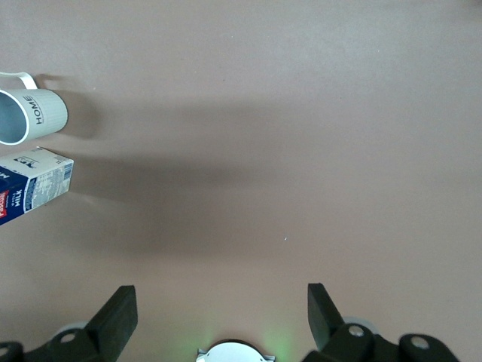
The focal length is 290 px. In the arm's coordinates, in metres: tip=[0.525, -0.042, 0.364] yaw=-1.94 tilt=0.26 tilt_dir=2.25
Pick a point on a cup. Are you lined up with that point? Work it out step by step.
Cup: at (32, 112)
Spot straight below the gripper: (262, 145)
Offset right in the picture ≈ -0.347 m
Offset up in the picture ≈ 0.066 m
Picture right, in the arm's axes = (cos(yaw), sin(yaw)) = (cos(-1.94), sin(-1.94)) = (-0.361, -0.933)
Picture up, in the arm's axes = (-sin(yaw), cos(yaw)) = (0.933, -0.361)
Move = offset right · picture right + offset up · picture up = -0.347 · (-0.361, -0.933) + 0.066 · (0.933, -0.361) = (0.187, 0.300) m
New position = tip + move = (0.525, -0.042) + (0.187, 0.300) = (0.712, 0.258) m
Distance to move = √(0.187² + 0.300²) = 0.354 m
Lined up (within 0.02 m)? 0.354 ≥ 0.02, so no
